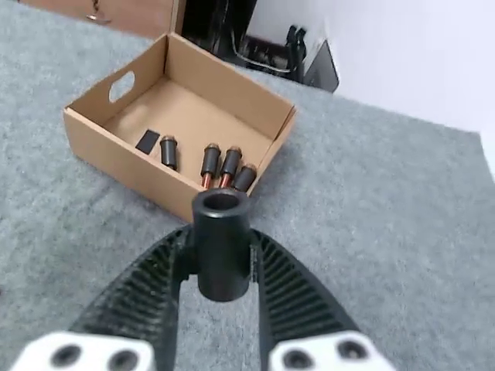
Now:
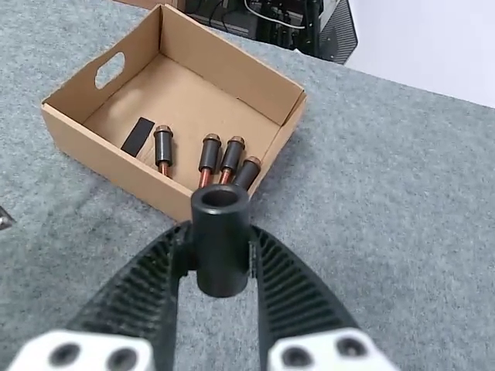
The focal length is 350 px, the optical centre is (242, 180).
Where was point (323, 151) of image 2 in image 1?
[313, 162]
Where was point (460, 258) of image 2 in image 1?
[443, 259]
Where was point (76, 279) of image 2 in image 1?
[88, 267]
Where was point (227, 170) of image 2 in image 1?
[226, 175]
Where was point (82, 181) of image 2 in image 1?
[94, 181]
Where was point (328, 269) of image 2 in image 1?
[321, 265]
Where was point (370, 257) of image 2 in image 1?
[360, 255]
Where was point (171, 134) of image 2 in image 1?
[175, 143]
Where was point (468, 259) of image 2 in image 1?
[450, 260]
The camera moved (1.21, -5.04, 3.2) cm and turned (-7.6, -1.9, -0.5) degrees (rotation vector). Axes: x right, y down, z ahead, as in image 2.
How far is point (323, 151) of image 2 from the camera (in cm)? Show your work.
In image 1: (313, 162)
Lens distortion: small
Without the rotation = (313, 162) rotated by (7.6, 1.9, 0.5) degrees = (327, 115)
Disparity in y = 115 - 151 = -36 px
Pixels from centre = 115 - 180 = -65 px
Depth = (focal length · move down - pixels from centre · move ahead) / disparity = (350 · (-5.04) - (-65) · 3.2) / (-36) = (-1764 - (-208)) / (-36) = -1556 / (-36) = 43.2 cm
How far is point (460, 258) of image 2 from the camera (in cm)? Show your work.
In image 1: (443, 259)
Lens distortion: small
Without the rotation = (443, 259) rotated by (7.6, 1.9, 0.5) degrees = (454, 214)
Disparity in y = 214 - 258 = -44 px
Pixels from centre = 214 - 180 = 34 px
Depth = (focal length · move down - pixels from centre · move ahead) / disparity = (350 · (-5.04) - 34 · 3.2) / (-44) = (-1764 - 108.8) / (-44) = -1872.8 / (-44) = 42.6 cm
